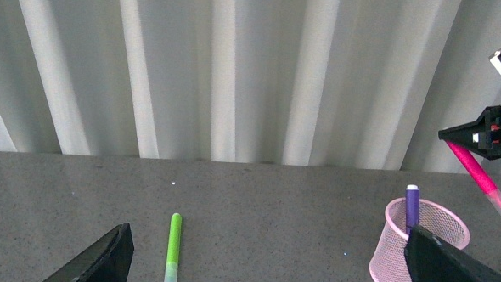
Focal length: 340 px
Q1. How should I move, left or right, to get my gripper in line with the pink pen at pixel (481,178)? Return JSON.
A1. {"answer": "right"}

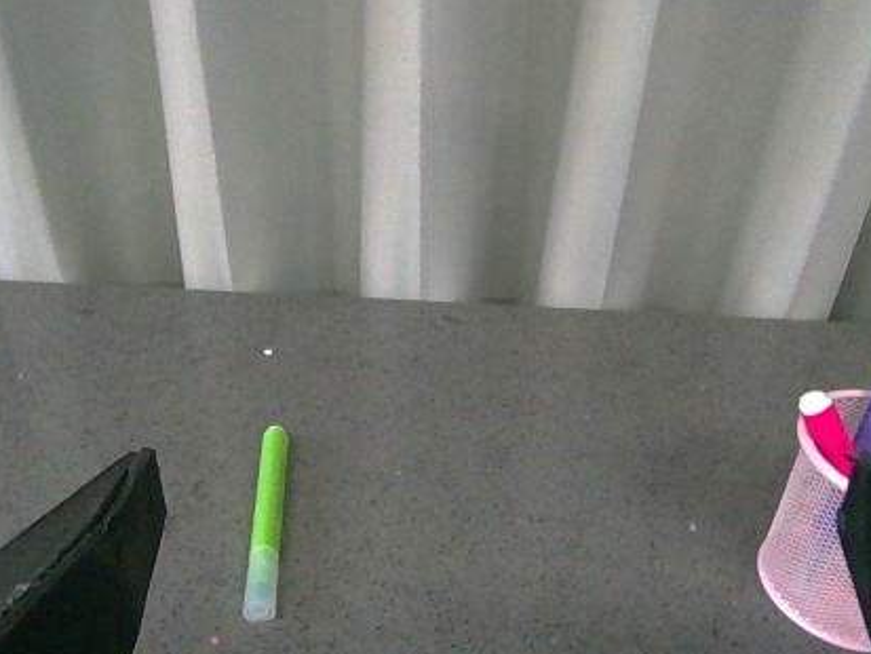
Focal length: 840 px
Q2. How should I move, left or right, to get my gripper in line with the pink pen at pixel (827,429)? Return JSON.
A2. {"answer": "right"}

